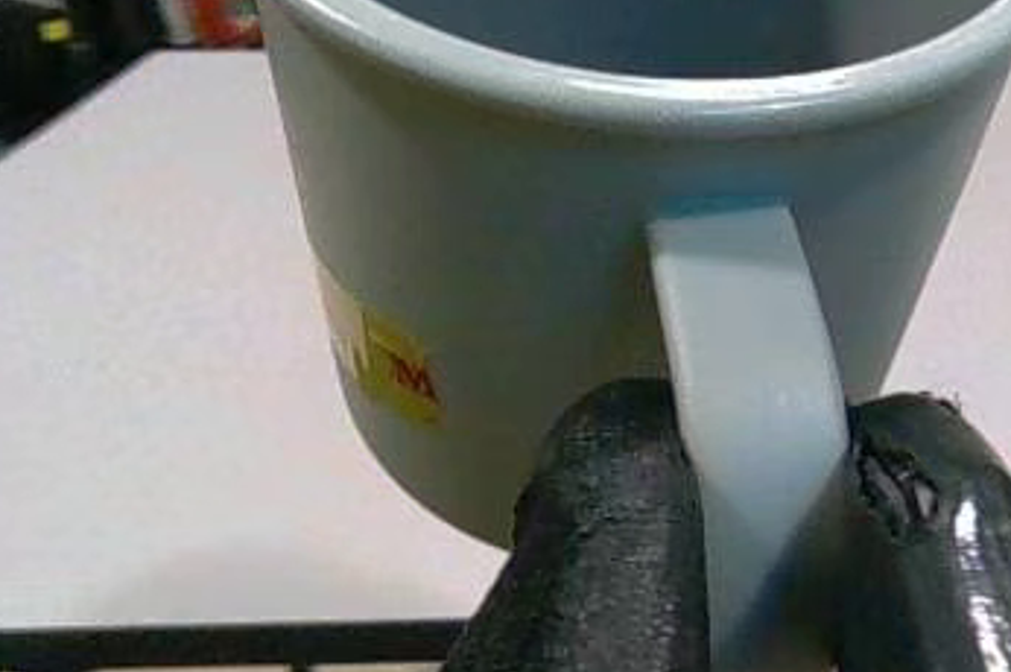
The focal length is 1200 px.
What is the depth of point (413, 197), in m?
0.099
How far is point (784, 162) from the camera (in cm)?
9.0
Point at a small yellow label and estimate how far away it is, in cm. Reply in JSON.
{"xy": [387, 363], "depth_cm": 12.4}
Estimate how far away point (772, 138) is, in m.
0.087
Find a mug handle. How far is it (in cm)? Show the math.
Pixel: (758, 387)
Opposite edges: (697, 467), (845, 447)
Size in the image = √((845 - 697)² + (467 - 447)²) = 149 px
Physical size ≈ 1.0 cm
Depth = focal length · physical size / size in the image = 1200 · 1.0 / 149 = 8.1 cm
